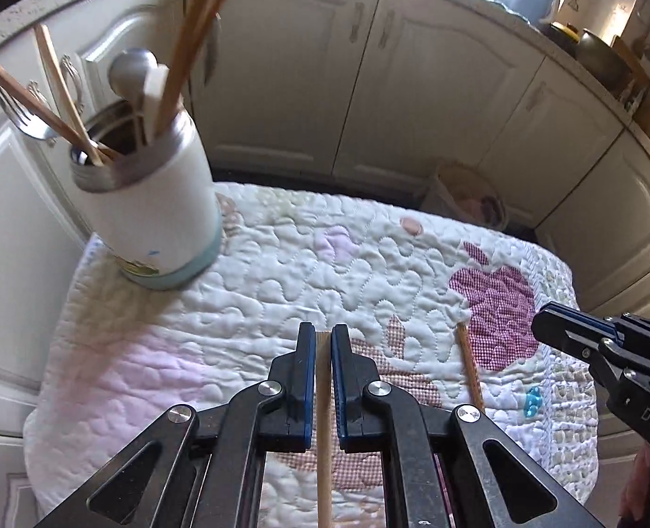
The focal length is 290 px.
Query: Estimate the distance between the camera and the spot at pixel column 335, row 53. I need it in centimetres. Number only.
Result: 56.9
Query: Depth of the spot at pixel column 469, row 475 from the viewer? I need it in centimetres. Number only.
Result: 4.8
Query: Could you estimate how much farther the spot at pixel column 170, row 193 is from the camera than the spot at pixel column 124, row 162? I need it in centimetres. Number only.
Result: 3.2
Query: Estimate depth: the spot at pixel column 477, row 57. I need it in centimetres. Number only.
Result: 51.0
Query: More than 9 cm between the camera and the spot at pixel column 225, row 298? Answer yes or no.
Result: yes
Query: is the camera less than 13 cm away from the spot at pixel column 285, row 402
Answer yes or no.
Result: yes
